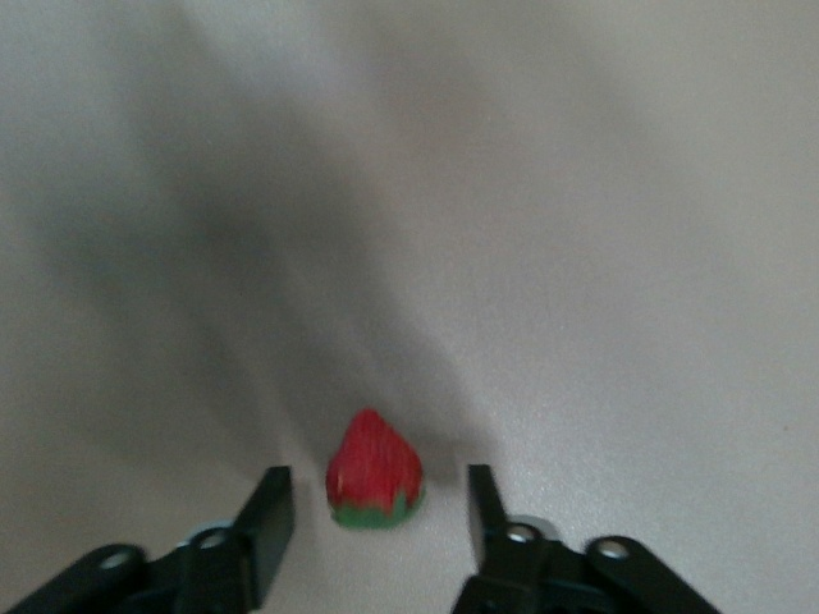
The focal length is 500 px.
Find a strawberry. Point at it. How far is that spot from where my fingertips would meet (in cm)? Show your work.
Where the fingertips would meet: at (380, 489), depth ≈ 16.4 cm
Strawberry: at (375, 473), depth ≈ 14.6 cm
Ahead = object depth - fingertip depth = 14.6 - 16.4 = -1.8 cm
Right of the fingertips ≈ 0.0 cm
Down from the fingertips ≈ -1.1 cm
Total distance = √(ahead² + right² + down²) = √((-1.8)² + 0.0² + (-1.1)²) = 2.1 cm
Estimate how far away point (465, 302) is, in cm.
17.3
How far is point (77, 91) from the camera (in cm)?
17.9
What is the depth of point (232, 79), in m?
0.181
